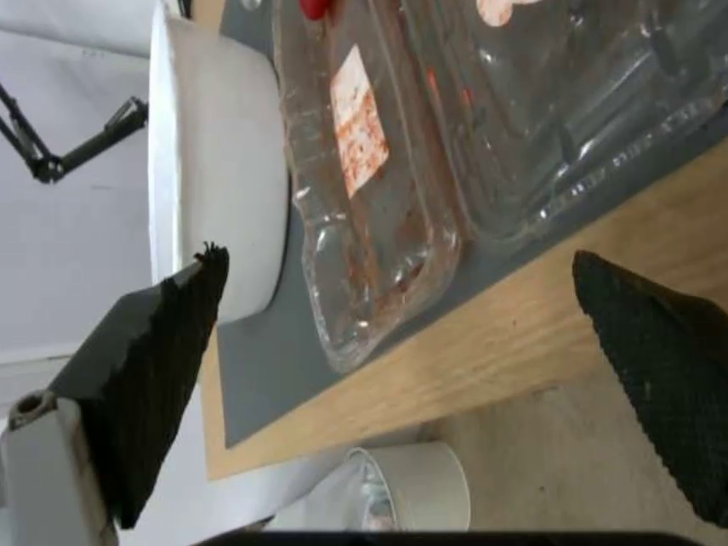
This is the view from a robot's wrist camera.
As for pixel 100,497 and pixel 170,48, the farther away is pixel 170,48.
Pixel 233,349 and pixel 389,403 differ in depth, and the closer of them is pixel 389,403.
From the lens, pixel 628,281 is about 3.9 in away.
